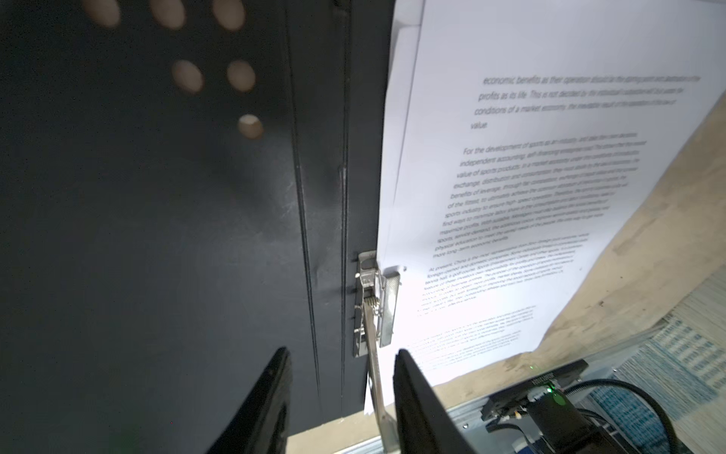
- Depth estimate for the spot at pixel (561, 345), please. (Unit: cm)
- Its depth is about 35.6 cm.
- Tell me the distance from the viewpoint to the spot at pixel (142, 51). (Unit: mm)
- It's 71 mm away.
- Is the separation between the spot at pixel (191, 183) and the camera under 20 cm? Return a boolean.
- True
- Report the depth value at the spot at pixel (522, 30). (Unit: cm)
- Depth: 10.0 cm.
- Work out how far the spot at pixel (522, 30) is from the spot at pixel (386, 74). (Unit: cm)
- I get 5.9 cm.
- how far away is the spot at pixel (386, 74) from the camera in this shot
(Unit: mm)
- 94 mm.
